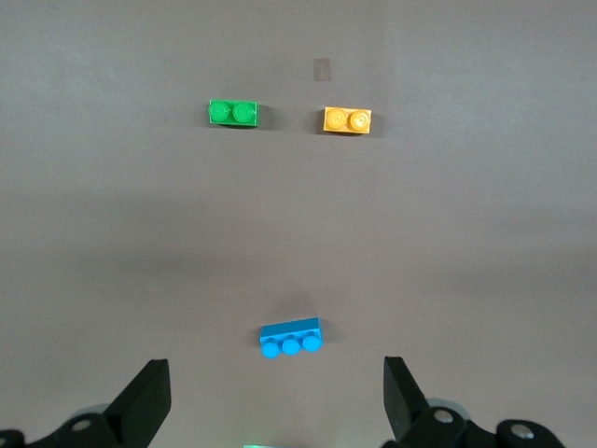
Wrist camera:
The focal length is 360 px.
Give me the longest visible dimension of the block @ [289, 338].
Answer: 94 mm
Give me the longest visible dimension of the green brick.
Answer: 64 mm
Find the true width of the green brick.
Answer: 32 mm
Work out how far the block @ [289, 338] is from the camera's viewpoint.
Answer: 555 mm
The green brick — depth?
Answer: 476 mm
